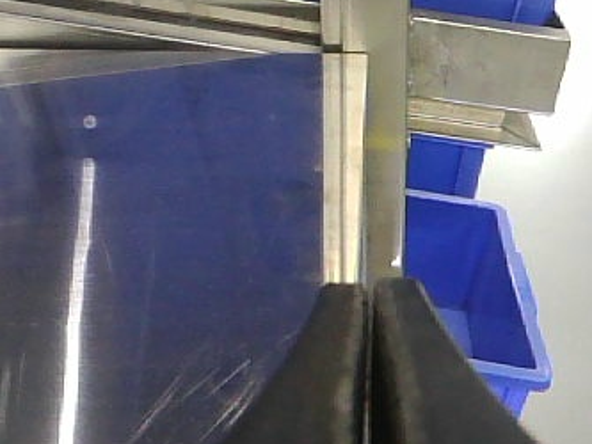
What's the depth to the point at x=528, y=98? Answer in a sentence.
Along the camera's viewing axis, the point at x=528, y=98 is 70.3 centimeters out.

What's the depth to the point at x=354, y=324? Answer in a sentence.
Along the camera's viewing axis, the point at x=354, y=324 is 10.4 centimeters out.

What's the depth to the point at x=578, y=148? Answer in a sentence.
Along the camera's viewing axis, the point at x=578, y=148 is 214.8 centimeters out.

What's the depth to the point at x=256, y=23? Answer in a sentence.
Along the camera's viewing axis, the point at x=256, y=23 is 67.7 centimeters out.

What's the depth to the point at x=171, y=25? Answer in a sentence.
Along the camera's viewing axis, the point at x=171, y=25 is 67.4 centimeters out.

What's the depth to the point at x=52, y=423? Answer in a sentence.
Along the camera's viewing axis, the point at x=52, y=423 is 32.2 centimeters out.

